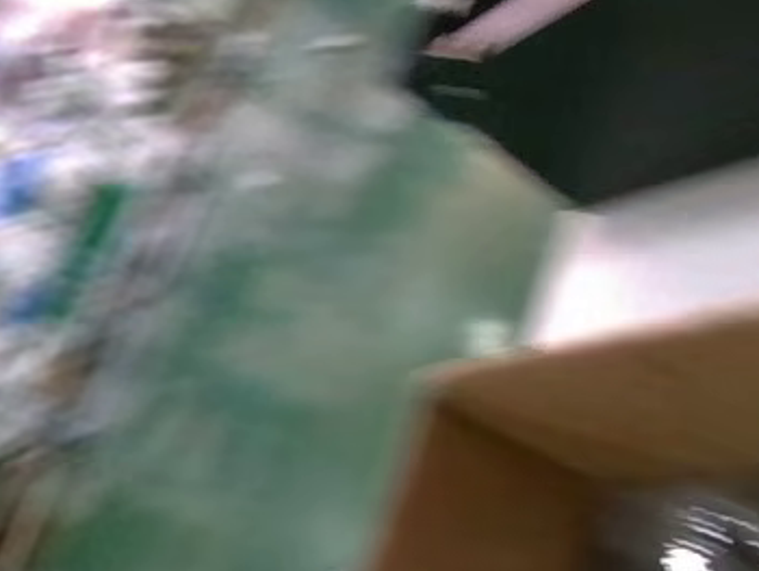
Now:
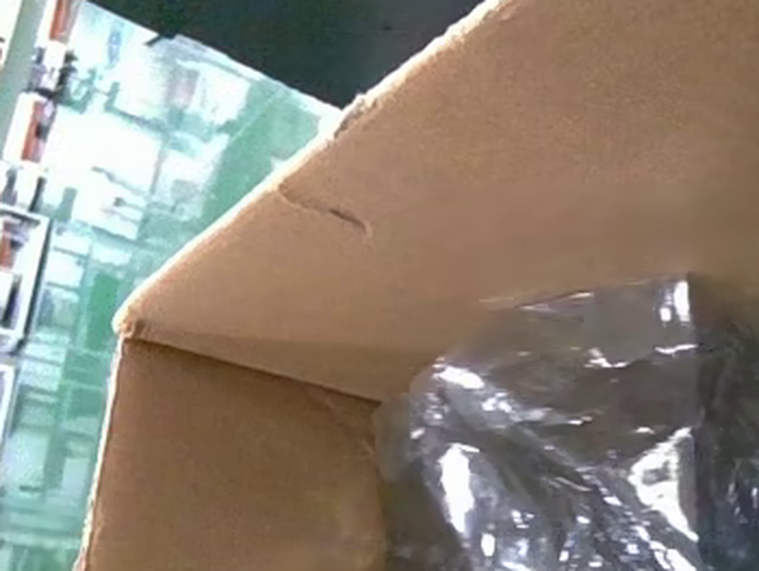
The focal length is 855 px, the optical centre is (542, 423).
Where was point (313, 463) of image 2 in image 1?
[543, 520]
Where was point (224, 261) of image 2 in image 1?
[559, 372]
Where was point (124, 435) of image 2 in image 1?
[425, 471]
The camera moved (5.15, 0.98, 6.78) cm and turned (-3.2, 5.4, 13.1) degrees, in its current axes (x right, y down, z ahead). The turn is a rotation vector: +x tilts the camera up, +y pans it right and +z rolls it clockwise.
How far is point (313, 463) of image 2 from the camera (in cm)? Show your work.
Same point in image 1: (543, 520)
Lens distortion: small
With the camera's turn undone = (543, 520) rotated by (3.2, -5.4, -13.1) degrees = (480, 479)
Shift in x = 480 - 313 = 167 px
Pixels from centre = 480 - 542 = -62 px
Depth = (focal length * move right - pixels from centre * move ahead) / shift = (855 * 5.15 - (-62) * 6.78) / 167 = (4403.25 - (-420.36)) / 167 = 4823.61 / 167 = 28.9 cm
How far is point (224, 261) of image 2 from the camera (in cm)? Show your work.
Same point in image 1: (559, 372)
Lens distortion: small
With the camera's turn undone = (559, 372) rotated by (3.2, -5.4, -13.1) degrees = (461, 331)
Shift in x = 461 - 224 = 237 px
Pixels from centre = 461 - 542 = -81 px
Depth = (focal length * move right - pixels from centre * move ahead) / shift = (855 * 5.15 - (-81) * 6.78) / 237 = (4403.25 - (-549.18)) / 237 = 4952.43 / 237 = 20.9 cm
